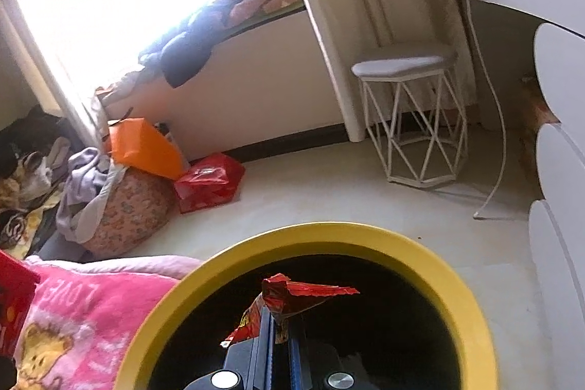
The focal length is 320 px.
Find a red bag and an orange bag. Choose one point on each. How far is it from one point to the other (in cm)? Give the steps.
Red bag: pixel (210, 181), depth ≈ 145.6 cm
Orange bag: pixel (139, 147), depth ≈ 138.1 cm
Gap in the image plane ≈ 39.8 cm
Depth gap = 145.6 - 138.1 = 7.5 cm
Distance = sqrt(gap in the image plane^2 + depth gap^2) = sqrt(39.8^2 + 7.5^2) = 40.5 cm
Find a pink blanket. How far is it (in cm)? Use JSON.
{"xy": [84, 319], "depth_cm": 34.9}
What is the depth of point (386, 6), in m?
0.854
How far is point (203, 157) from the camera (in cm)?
171.2
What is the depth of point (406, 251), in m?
0.212
